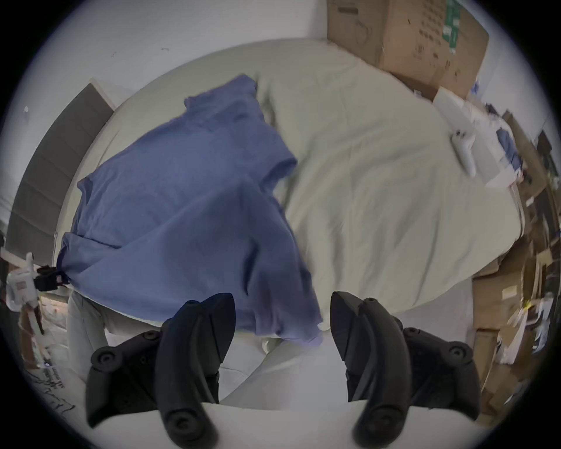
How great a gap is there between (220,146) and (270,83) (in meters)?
0.209

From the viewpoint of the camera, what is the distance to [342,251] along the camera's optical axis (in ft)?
0.518

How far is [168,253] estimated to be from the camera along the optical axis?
0.182 meters

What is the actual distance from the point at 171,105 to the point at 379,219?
1.671ft

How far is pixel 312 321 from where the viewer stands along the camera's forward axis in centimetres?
14.6

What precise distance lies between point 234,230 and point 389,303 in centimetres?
19.0

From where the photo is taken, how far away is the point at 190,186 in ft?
0.671

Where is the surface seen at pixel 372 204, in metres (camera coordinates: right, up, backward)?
(0.105, 0.023, -0.171)

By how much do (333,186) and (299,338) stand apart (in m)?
0.170

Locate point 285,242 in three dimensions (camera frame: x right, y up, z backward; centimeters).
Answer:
(0.5, -1.8, -16.4)

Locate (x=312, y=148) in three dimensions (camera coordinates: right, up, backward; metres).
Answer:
(0.042, 0.101, -0.201)

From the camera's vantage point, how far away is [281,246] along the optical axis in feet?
0.543

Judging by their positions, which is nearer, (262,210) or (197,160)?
(262,210)

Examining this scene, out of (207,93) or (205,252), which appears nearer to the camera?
(205,252)

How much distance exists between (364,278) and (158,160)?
0.362 metres

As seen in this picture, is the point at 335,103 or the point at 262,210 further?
the point at 335,103

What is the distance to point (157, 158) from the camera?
23.5 cm

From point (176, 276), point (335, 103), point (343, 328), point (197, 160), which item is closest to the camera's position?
point (343, 328)

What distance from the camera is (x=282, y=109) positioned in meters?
0.232

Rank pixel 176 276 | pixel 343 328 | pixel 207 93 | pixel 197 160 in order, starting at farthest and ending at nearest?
pixel 207 93 → pixel 197 160 → pixel 176 276 → pixel 343 328

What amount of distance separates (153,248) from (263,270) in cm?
16.4

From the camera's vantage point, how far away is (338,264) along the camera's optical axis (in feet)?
0.505

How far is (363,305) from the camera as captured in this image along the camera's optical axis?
0.079m
